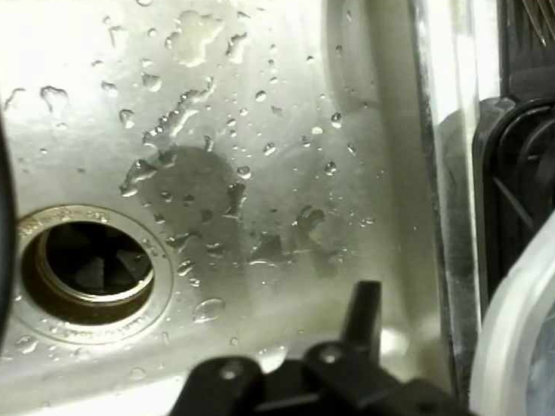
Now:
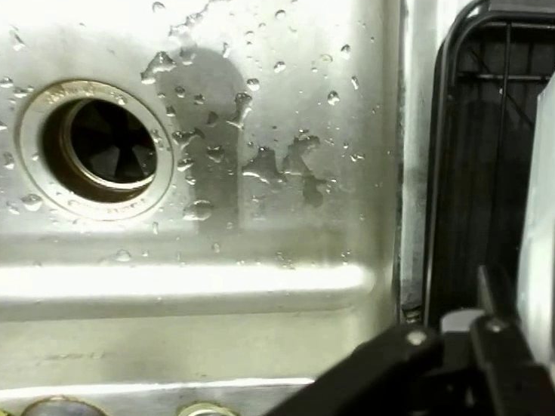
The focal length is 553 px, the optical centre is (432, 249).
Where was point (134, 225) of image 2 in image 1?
[142, 340]
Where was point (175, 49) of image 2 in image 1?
[153, 154]
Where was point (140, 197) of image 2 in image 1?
[142, 310]
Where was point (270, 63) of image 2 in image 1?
[259, 148]
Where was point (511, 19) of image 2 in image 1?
[554, 102]
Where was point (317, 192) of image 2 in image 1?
[330, 265]
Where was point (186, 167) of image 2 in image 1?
[188, 271]
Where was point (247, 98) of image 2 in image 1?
[240, 187]
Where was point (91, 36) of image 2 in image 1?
[56, 159]
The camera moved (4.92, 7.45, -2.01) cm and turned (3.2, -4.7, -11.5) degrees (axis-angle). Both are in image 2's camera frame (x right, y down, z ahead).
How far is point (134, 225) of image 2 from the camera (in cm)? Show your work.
In image 1: (142, 340)
Lens distortion: small
Without the rotation = (142, 340) rotated by (-3.2, 4.7, 11.5) degrees = (181, 314)
Disparity in y = 314 - 225 = 89 px
Pixels from centre = 314 - 249 = 65 px
Depth = (focal length * move down - pixels from centre * move ahead) / disparity = (553 * 7.45 - 65 * (-2.01)) / 89 = (4119.85 - (-130.65)) / 89 = 4250.5 / 89 = 47.8 cm
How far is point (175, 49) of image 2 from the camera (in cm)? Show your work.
In image 1: (153, 154)
Lens distortion: small
Without the rotation = (153, 154) rotated by (-3.2, 4.7, 11.5) degrees = (230, 141)
Disparity in y = 141 - 49 = 92 px
Pixels from centre = 141 - 249 = -108 px
Depth = (focal length * move down - pixels from centre * move ahead) / disparity = (553 * 7.45 - (-108) * (-2.01)) / 92 = (4119.85 - 217.08) / 92 = 3902.77 / 92 = 42.4 cm
